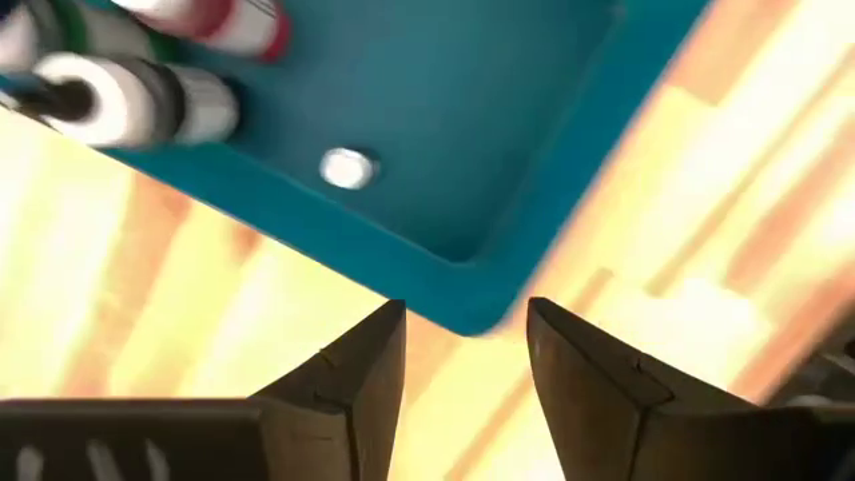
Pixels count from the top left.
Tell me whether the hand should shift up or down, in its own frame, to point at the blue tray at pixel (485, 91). Up.
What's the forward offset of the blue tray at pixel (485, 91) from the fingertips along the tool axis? Around 14.6 centimetres.
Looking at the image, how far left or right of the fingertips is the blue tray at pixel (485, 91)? 1.8 centimetres to the right.
